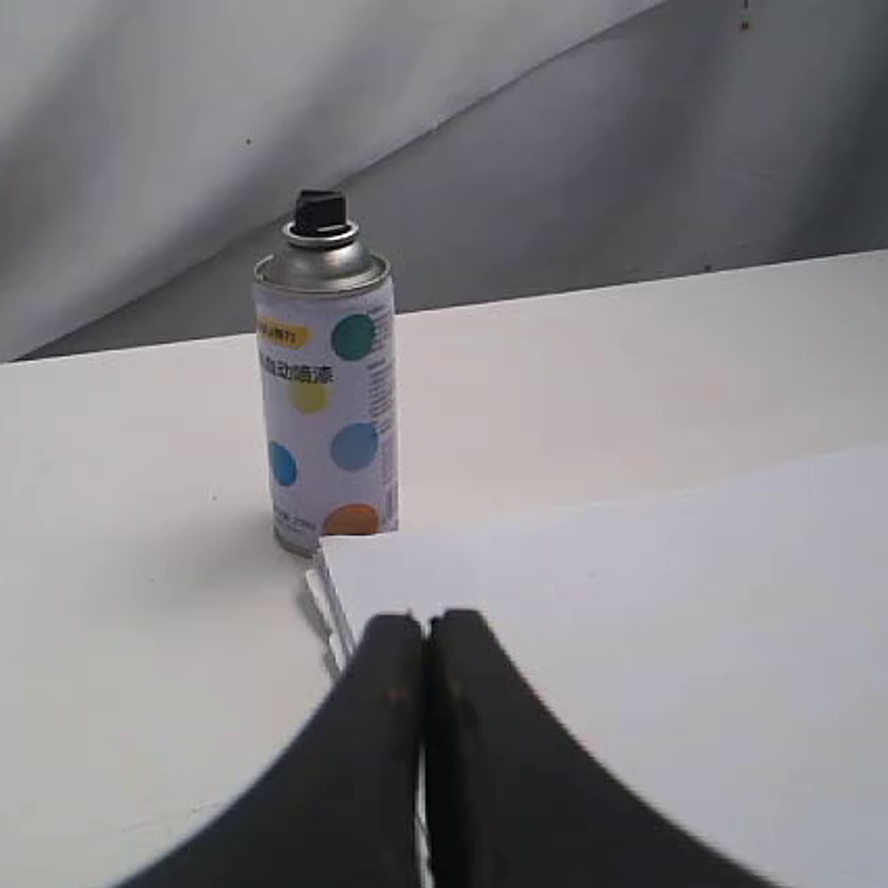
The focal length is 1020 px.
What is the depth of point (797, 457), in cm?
54.9
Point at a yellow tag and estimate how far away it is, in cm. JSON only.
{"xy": [276, 332], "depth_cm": 42.3}
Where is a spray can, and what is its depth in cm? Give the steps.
Position in the image: (322, 290)
Edges: (314, 190), (343, 532)
Apparent size = √((343 − 314)² + (532 − 190)²) = 343 px
True size ≈ 15.0 cm
Depth = focal length × true size ÷ apparent size = 1020 × 15.0 ÷ 343 = 44.6 cm
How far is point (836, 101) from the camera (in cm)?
111.3
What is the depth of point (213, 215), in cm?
93.8
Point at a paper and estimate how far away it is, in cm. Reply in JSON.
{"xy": [818, 655], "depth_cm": 40.5}
